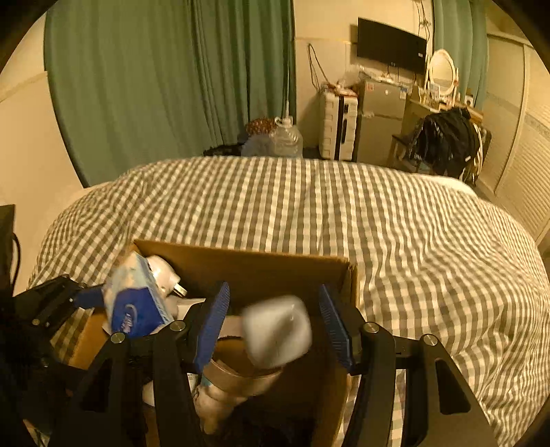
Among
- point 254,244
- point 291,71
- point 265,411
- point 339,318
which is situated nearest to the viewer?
point 339,318

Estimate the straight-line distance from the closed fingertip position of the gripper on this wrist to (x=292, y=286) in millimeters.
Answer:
48

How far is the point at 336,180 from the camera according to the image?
35.3 centimetres

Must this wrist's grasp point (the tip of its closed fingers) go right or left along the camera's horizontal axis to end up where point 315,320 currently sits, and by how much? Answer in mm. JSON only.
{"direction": "right", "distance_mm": 43}

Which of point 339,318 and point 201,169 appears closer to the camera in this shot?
point 339,318

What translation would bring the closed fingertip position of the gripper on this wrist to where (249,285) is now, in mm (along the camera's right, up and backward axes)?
(-24, -14, -56)

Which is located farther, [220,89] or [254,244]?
[220,89]

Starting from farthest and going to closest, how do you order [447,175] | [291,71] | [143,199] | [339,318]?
[291,71] > [447,175] > [143,199] > [339,318]

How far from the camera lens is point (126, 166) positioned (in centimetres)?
91.5

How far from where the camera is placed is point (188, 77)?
4.665 ft

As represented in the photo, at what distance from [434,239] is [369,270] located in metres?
0.157

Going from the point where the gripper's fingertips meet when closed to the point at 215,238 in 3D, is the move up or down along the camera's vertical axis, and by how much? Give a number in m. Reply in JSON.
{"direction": "up", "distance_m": 0.025}

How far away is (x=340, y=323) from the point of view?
0.077 meters

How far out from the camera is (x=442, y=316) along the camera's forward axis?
6.46 inches

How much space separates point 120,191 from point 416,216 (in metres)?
0.528

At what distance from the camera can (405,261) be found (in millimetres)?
250

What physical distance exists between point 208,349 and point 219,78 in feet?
7.363

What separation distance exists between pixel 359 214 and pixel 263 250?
5.93 inches

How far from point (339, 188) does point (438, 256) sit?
0.645 feet

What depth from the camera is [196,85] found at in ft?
5.241

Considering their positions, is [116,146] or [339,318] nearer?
[339,318]

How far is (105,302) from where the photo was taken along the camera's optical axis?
11.7 cm

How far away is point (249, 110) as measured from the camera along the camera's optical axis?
1.929 metres

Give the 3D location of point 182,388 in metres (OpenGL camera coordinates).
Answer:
(-0.026, -0.045, -0.043)

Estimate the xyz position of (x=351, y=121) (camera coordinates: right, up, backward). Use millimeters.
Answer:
(614, 871, -1452)

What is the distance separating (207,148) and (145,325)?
2.199 metres

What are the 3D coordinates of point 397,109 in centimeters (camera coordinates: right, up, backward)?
(103.5, 101.7, -134.0)
